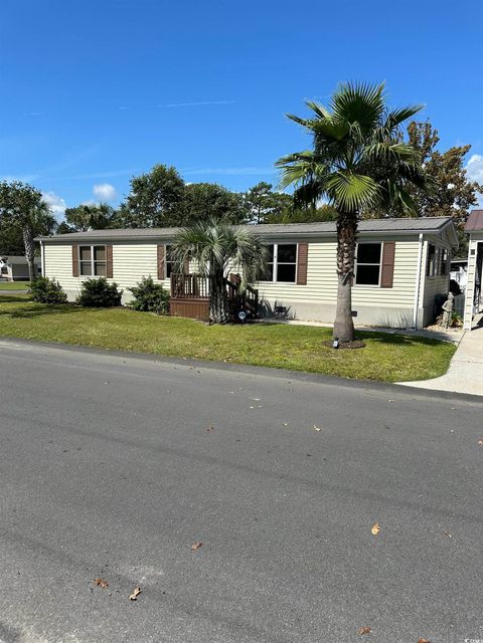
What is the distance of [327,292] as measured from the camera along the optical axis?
52.3 feet

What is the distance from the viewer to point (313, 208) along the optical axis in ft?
35.5

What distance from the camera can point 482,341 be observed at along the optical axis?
1212 centimetres

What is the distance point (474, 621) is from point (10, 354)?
9430 mm

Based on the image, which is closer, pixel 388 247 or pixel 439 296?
pixel 388 247

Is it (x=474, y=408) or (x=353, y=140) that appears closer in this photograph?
(x=474, y=408)

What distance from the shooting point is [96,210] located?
4394 cm

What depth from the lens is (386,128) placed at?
375 inches

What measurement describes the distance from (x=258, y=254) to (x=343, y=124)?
5436 millimetres

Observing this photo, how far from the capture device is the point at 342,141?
9609 mm

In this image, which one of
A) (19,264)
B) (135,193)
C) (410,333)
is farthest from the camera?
(19,264)

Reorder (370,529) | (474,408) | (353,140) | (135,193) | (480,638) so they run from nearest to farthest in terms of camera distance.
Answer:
(480,638) < (370,529) < (474,408) < (353,140) < (135,193)

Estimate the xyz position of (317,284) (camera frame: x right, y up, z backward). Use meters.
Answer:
(2.63, 1.27, -16.08)

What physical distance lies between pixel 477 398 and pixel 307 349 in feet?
13.3

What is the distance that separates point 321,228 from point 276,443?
41.4ft

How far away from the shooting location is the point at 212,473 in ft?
13.1

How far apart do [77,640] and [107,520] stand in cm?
104

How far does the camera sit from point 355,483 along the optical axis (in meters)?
3.87

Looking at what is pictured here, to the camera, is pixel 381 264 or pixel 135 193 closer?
pixel 381 264

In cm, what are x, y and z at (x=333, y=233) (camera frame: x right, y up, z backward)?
(307, 294, -1549)

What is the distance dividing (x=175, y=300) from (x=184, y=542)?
557 inches

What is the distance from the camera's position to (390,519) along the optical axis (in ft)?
10.9

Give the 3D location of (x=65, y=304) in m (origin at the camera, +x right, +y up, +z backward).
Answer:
(-7.74, 0.73, -20.48)
